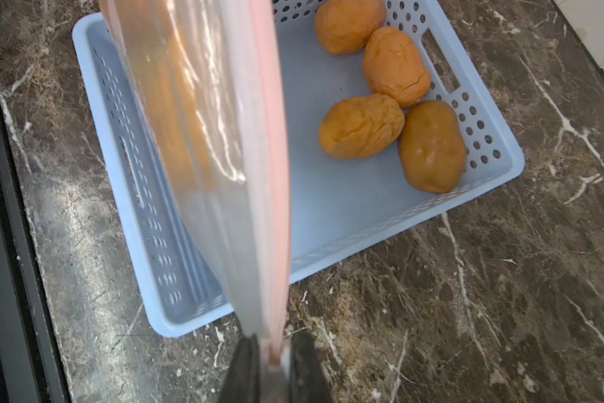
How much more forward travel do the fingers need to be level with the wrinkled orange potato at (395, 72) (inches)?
Approximately 11.1 inches

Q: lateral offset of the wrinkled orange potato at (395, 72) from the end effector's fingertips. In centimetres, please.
Right 12.2 centimetres

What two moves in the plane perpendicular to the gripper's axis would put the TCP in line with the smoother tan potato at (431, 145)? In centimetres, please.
Right 15.1 centimetres; down 4.0 centimetres

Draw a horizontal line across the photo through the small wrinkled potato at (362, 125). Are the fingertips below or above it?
Below

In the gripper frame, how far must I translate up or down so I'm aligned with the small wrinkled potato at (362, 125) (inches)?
Down 0.9 inches

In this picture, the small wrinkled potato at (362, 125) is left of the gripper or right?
Right

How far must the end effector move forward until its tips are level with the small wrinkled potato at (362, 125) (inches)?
Approximately 9.5 inches

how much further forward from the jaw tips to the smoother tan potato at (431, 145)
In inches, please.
Approximately 9.2 inches

